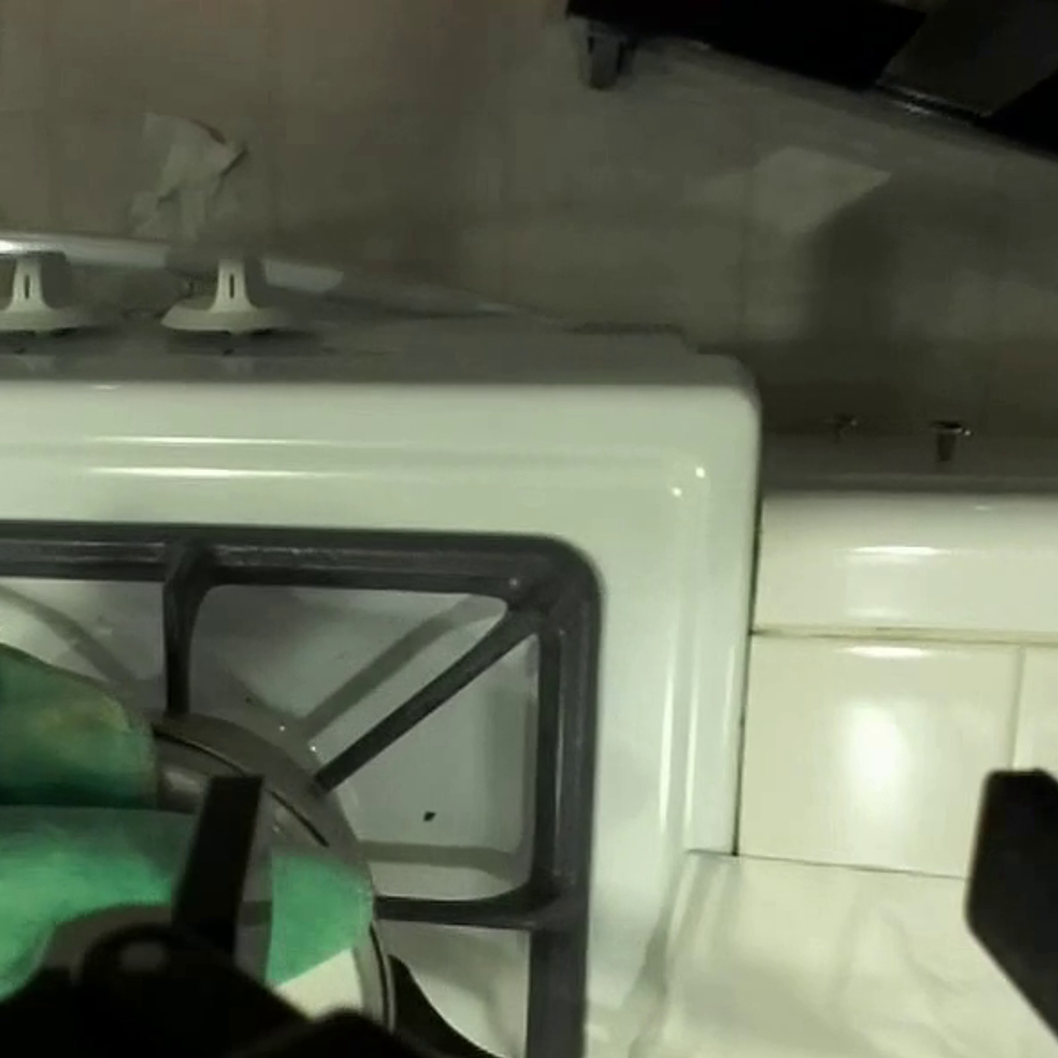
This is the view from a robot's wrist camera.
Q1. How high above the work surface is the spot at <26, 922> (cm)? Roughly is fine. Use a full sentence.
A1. The spot at <26, 922> is 13 cm above the work surface.

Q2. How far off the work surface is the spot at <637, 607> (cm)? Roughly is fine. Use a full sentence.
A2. The spot at <637, 607> is 0 cm above the work surface.

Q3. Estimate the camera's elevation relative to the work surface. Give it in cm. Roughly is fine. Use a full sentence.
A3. The lens's height over the work surface is 42 cm.

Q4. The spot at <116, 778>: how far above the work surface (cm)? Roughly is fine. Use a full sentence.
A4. The spot at <116, 778> is 10 cm above the work surface.

